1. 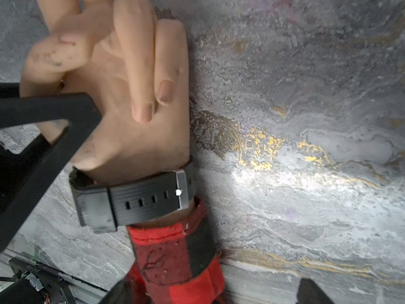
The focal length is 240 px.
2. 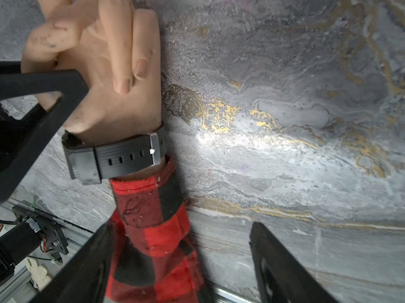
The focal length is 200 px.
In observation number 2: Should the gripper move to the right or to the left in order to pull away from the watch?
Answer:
Right.
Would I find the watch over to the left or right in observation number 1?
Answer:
Left.
